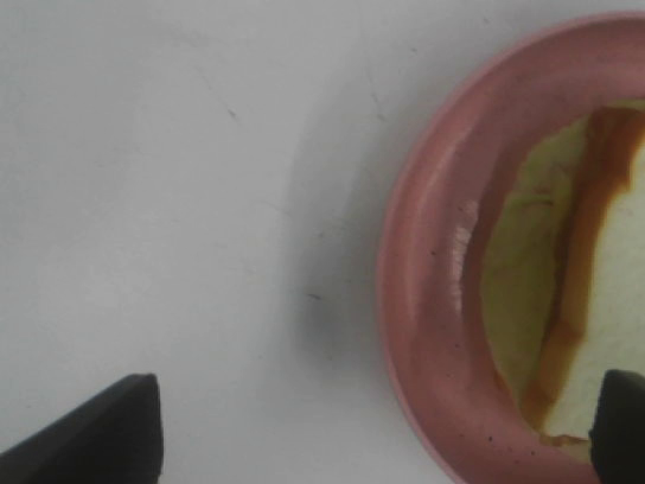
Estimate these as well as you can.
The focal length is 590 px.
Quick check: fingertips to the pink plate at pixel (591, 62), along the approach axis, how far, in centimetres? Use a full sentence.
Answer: Depth-wise, along the approach, the pink plate lies in front of the fingers by 14.9 centimeters.
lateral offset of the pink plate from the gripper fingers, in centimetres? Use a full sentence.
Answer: I need to move sideways to line up with the pink plate, and the move is 8.8 centimeters to the right.
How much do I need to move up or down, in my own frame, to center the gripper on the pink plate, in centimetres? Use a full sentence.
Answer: Relative to where the jaws point in the wrist view, the pink plate is 6.1 centimeters up.
